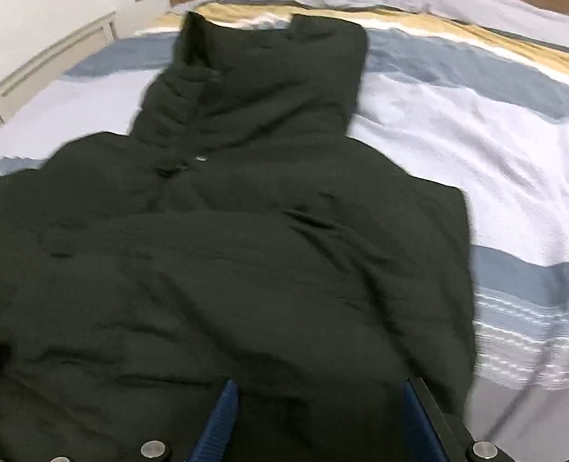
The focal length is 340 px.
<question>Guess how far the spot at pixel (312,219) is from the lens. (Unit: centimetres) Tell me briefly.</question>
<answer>Roughly 17.4cm.</answer>
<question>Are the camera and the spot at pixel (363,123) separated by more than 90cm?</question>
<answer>no</answer>
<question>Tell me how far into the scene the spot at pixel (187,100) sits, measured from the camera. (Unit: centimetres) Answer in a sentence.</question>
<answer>The camera is 33.9cm from the spot at pixel (187,100).</answer>
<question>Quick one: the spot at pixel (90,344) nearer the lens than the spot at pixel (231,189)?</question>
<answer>yes</answer>
